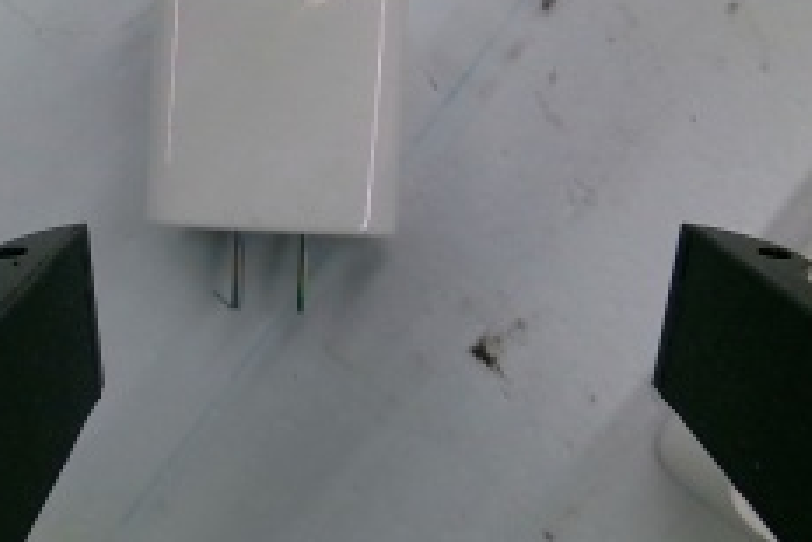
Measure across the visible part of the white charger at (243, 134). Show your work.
Real span ≈ 4.4 cm
Opposite edges: (150, 130), (395, 143)
Apparent span = √((395 - 150)² + (143 - 130)²) = 245 px
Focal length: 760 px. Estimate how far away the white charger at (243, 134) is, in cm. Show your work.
Distance = focal length × real span / apparent span = 760 × 4.4 / 245 = 13.6 cm
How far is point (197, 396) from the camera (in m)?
0.16
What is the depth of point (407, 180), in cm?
16.2
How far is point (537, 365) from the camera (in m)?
0.16
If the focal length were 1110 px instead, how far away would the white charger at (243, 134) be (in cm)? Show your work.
Distance = focal length × real span / apparent span = 1110 × 4.4 / 245 = 19.9 cm
